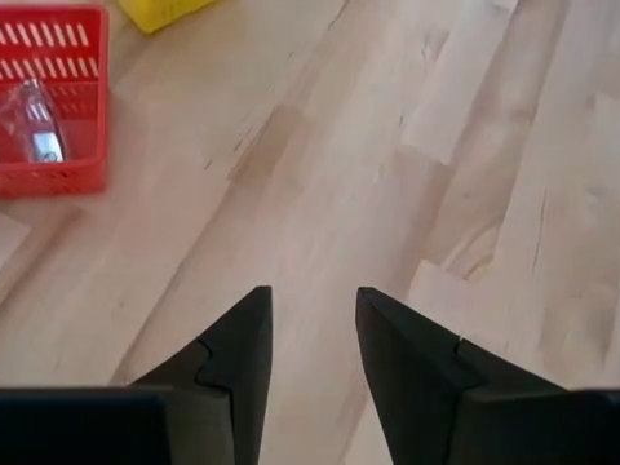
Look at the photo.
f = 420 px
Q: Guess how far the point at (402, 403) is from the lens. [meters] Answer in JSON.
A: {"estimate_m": 0.08}
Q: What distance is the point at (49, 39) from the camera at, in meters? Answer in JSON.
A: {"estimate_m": 0.25}
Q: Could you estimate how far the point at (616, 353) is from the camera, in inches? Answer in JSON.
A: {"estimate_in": 12}
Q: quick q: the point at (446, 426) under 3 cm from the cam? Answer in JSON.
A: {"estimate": false}
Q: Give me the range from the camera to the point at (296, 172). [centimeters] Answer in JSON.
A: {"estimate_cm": 30}
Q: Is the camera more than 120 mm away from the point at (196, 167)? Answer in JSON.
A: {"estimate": true}
